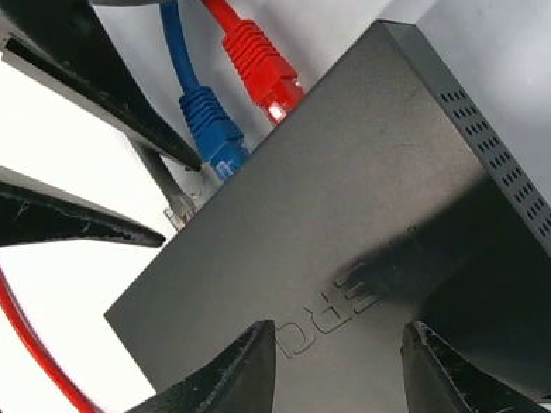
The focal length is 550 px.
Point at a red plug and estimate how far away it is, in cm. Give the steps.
Pixel: (267, 75)
Endpoints: (245, 83), (279, 55)
Size in pixels = sqrt((279 - 245)^2 + (83 - 55)^2) = 44 px
Physical size: about 1.3 cm
Depth = focal length * physical size / size in pixels = 550 * 1.3 / 44 = 16.2 cm
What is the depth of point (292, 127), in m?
0.148
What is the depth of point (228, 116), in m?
0.186
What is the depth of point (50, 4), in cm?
11.6
